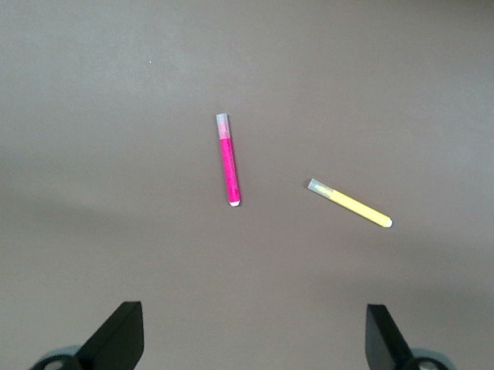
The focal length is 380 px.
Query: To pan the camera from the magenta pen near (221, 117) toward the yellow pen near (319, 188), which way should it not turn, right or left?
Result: Left.
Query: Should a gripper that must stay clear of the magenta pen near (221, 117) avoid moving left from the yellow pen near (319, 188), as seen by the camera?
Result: Yes.
